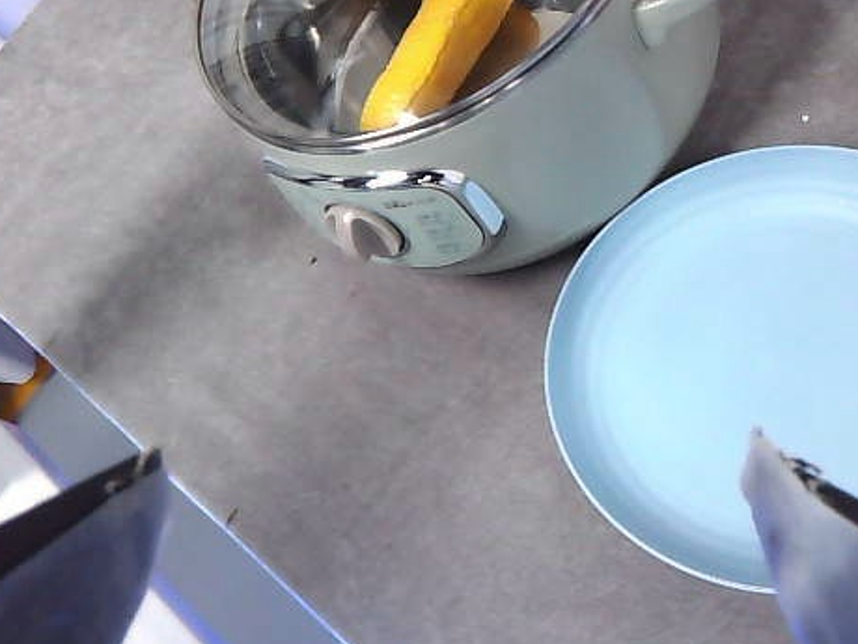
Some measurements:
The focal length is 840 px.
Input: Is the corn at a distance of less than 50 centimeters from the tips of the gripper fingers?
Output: Yes
